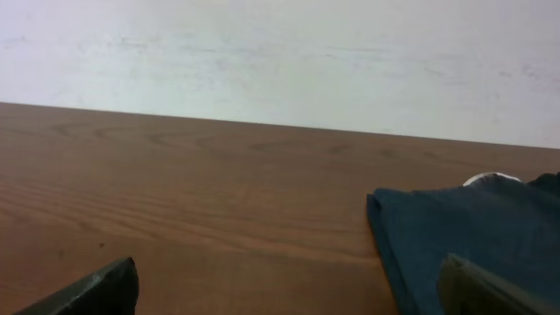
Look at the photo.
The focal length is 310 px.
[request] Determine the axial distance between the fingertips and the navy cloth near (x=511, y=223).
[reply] 18.7 cm.
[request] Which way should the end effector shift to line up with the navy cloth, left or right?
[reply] Right.
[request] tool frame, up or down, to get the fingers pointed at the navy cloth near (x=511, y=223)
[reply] Down.
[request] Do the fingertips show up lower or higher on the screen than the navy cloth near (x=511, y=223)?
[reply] Lower.
